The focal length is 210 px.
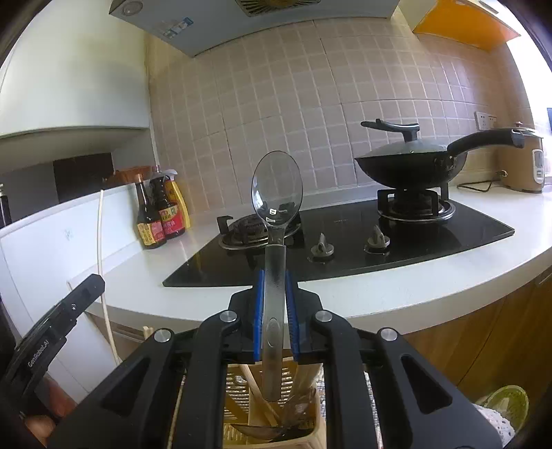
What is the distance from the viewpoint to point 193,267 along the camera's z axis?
0.438m

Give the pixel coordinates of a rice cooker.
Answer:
(524, 166)

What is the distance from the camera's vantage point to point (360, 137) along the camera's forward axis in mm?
689

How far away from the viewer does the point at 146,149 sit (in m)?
0.816

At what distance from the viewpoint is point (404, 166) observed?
358mm

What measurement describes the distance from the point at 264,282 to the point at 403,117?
838 millimetres

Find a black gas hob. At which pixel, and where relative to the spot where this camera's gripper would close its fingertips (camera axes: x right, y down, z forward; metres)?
(345, 242), offset (0.136, -0.002, 0.270)

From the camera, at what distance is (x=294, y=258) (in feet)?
1.261

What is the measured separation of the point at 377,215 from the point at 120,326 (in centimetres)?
69.8

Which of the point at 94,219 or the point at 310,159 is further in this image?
the point at 310,159

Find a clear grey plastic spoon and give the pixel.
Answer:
(277, 193)

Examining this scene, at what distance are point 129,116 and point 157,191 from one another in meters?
0.375

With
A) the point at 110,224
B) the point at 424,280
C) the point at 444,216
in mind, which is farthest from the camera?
the point at 110,224

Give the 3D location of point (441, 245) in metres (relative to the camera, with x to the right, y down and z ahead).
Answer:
(0.286, 0.036, 0.283)

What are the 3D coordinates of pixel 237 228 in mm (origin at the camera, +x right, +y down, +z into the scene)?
(-100, 11, 556)

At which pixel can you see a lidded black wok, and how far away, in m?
(411, 162), 0.342 m

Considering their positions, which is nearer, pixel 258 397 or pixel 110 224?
pixel 258 397

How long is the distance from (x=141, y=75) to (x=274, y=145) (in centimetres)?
78.7

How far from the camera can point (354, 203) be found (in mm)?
653

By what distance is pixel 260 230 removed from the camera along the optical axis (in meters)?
0.515

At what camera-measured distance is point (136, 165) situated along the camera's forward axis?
0.854 metres
